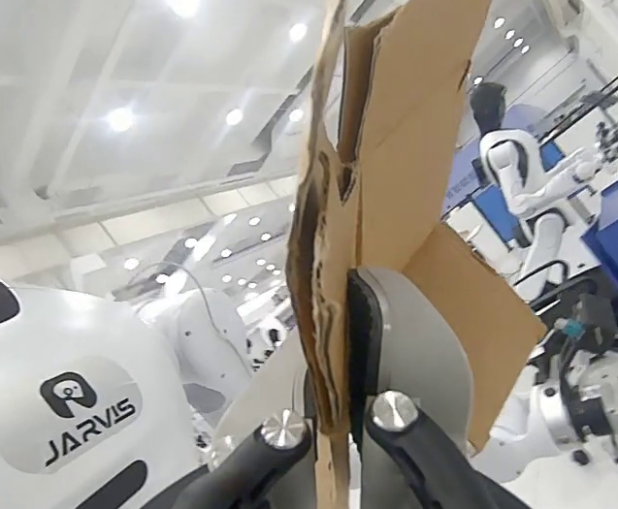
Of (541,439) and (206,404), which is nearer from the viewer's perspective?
(541,439)

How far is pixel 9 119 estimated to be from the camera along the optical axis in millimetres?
4340

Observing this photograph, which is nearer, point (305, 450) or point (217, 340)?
point (305, 450)

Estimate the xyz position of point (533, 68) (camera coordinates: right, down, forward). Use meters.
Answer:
(3.026, -2.446, 6.311)

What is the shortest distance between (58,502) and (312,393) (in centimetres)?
25.8

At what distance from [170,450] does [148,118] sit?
213.05 inches

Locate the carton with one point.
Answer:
(392, 198)

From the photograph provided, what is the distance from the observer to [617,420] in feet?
1.444

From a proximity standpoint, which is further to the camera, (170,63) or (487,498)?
(170,63)

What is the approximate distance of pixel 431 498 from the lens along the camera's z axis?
6.9cm

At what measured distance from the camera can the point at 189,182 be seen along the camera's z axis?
642.7cm

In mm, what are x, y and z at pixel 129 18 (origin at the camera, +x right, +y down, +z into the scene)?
(-1552, -2077, 4377)

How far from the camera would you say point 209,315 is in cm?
52.2

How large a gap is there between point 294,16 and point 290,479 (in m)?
5.933

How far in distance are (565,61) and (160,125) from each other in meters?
4.884

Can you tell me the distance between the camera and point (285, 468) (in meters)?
0.079

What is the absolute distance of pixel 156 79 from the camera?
499.3cm

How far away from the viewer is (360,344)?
10.5 centimetres
